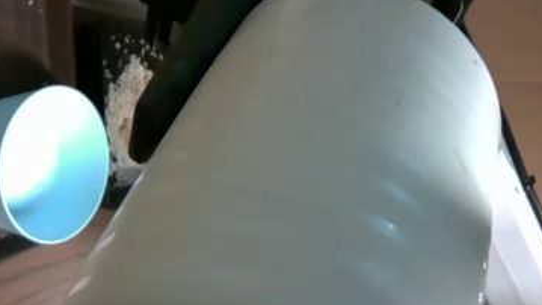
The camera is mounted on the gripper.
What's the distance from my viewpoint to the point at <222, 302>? 5.6 cm
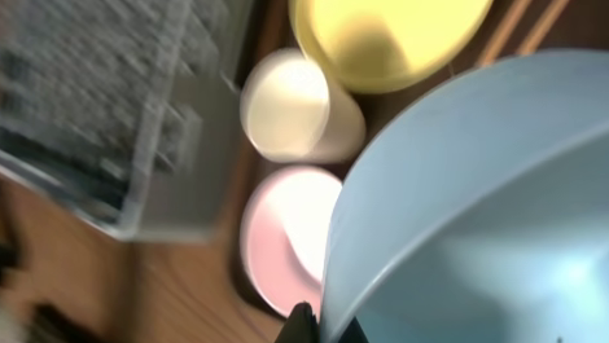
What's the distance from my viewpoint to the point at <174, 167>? 40.2 cm
